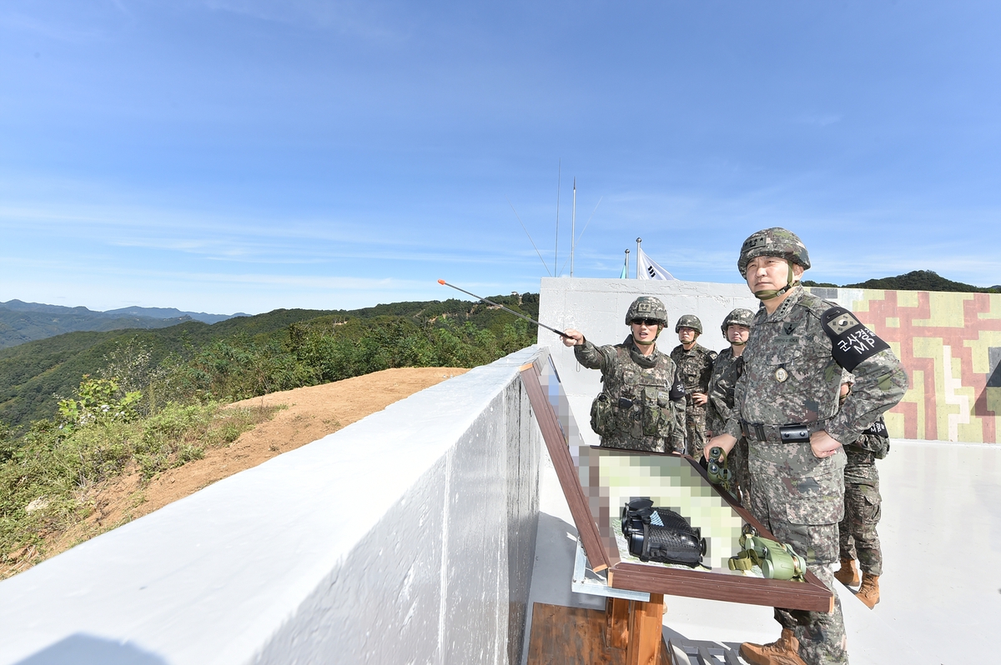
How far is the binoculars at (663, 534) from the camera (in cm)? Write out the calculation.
Opposite edges: (620, 517), (702, 559)
Actual span ≈ 32.5 cm
Apparent span = √((702 − 620)² + (559 − 517)²) = 92 px
Focal length ≈ 480 px
Distance from the camera = focal length × actual span ÷ apparent span = 480 × 32.5 ÷ 92 = 169.6 cm
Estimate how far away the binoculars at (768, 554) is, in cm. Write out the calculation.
Opposite edges: (740, 551), (805, 571)
Actual span ≈ 22.3 cm
Apparent span = √((805 − 740)² + (571 − 551)²) = 68 px
Distance from the camera = focal length × actual span ÷ apparent span = 480 × 22.3 ÷ 68 = 157.4 cm
